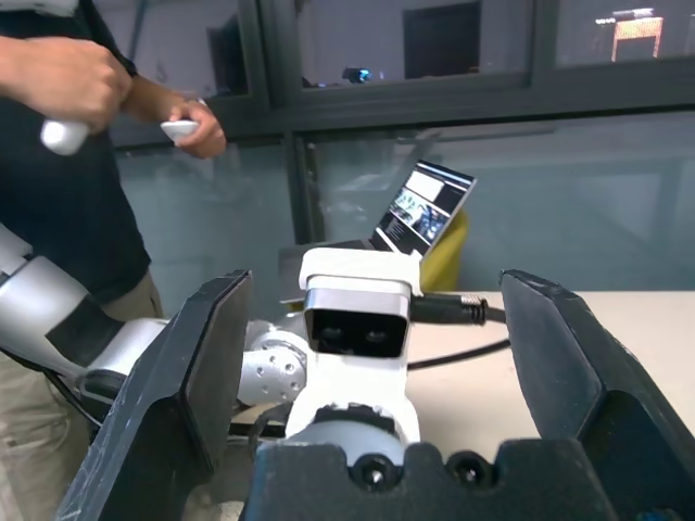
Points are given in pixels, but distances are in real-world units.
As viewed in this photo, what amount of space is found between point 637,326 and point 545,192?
434 mm

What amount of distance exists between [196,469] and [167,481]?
1.0 cm

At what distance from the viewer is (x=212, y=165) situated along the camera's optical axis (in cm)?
106.4

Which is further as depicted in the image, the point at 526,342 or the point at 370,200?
the point at 370,200

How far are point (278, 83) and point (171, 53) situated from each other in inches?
10.64

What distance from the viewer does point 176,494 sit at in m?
0.08

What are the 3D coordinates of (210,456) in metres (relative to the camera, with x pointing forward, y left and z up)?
(0.085, 0.026, -0.040)

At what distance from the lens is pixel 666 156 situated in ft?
2.84

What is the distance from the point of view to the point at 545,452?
6.1 cm

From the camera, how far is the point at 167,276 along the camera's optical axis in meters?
1.21

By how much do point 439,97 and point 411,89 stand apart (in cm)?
6.0

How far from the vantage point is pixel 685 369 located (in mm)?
475

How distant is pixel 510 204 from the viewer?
0.95m

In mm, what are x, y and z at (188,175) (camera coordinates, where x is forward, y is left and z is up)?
(1085, 383, 217)

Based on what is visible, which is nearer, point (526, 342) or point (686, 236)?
point (526, 342)

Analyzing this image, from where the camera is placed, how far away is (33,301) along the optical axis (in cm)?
32.7

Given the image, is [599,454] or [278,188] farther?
[278,188]

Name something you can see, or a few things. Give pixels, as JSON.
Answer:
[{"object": "person", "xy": [76, 164]}, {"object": "laptop", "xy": [424, 206]}]
